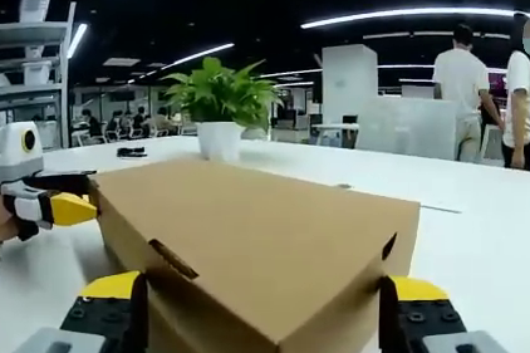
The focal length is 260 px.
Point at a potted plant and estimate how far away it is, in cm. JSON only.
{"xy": [222, 104], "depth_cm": 77.6}
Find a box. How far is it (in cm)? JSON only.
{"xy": [264, 249], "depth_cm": 10.9}
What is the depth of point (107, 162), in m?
0.84
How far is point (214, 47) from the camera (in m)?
5.06
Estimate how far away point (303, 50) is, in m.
5.14
